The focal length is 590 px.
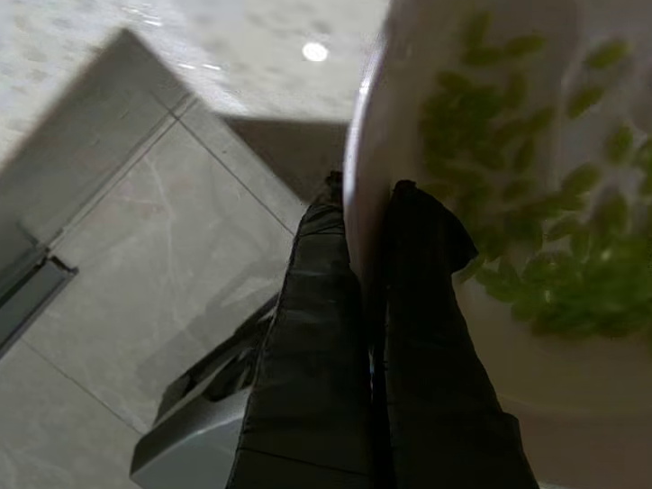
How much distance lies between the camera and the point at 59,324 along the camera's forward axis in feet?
3.646

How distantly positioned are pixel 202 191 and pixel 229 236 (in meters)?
0.092

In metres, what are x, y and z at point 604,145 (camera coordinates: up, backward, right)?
(0.025, -0.148, 0.069)

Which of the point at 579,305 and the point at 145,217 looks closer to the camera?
the point at 579,305

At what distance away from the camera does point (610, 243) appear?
15.4 centimetres

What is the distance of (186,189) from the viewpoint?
99.0 centimetres

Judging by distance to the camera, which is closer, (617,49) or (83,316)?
(617,49)

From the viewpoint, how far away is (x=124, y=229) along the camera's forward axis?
1021 mm

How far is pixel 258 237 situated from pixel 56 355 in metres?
0.491

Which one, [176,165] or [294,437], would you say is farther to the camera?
[176,165]

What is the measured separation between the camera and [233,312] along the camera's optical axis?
3.571ft

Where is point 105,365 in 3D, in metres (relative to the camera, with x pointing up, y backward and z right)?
(-0.239, -1.150, -0.438)

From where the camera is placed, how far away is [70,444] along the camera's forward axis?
1255 millimetres

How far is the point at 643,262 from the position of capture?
155 mm

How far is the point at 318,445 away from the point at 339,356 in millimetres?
16

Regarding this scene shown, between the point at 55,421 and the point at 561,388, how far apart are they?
50.92 inches

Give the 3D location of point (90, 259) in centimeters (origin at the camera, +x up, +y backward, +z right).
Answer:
(-2.7, -104.6, -42.6)

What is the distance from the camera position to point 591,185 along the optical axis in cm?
15.1

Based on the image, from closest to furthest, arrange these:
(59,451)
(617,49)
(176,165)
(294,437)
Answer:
(294,437) → (617,49) → (176,165) → (59,451)

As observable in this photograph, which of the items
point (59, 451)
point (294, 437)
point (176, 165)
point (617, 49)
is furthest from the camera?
point (59, 451)

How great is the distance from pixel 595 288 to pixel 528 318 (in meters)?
0.019

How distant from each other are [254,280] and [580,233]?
3.047 ft

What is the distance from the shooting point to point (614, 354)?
0.520 feet
